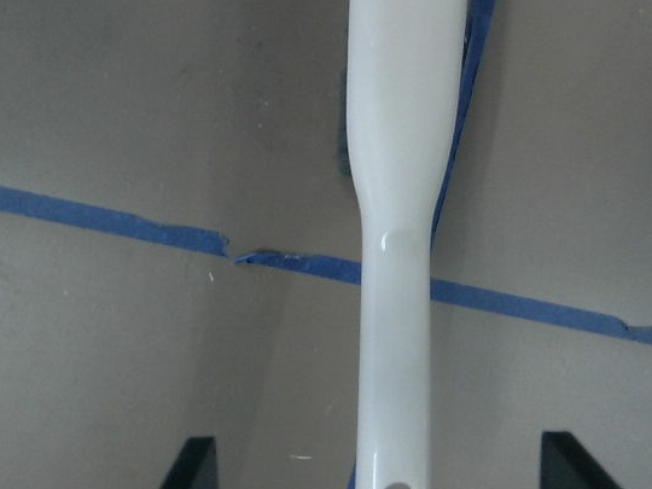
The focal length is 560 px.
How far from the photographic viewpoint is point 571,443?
136mm

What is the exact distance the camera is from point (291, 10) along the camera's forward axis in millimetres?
226

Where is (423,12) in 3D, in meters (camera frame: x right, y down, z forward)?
(0.031, -0.075, 0.179)

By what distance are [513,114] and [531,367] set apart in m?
0.12

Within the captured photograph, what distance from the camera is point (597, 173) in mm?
249

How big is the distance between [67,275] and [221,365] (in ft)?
0.25

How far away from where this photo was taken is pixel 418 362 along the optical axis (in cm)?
17.9

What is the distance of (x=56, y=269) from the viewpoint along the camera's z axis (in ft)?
0.77

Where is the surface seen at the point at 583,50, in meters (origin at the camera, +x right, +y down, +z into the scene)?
(0.111, -0.084, 0.238)

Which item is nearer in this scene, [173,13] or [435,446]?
[173,13]

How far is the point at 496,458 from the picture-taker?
27.0 centimetres

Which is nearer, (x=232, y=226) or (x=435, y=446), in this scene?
(x=232, y=226)

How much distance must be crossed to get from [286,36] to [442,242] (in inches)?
4.32

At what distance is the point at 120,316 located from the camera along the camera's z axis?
9.52 inches

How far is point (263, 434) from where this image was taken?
0.843 feet

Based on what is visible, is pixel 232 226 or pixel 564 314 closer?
pixel 232 226

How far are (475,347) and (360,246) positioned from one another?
73 mm

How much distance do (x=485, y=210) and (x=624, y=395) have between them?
119 mm

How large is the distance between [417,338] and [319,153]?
0.10 m

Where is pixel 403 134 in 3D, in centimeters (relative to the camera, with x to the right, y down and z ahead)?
(2.6, -3.6, 18.4)

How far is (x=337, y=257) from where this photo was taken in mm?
246
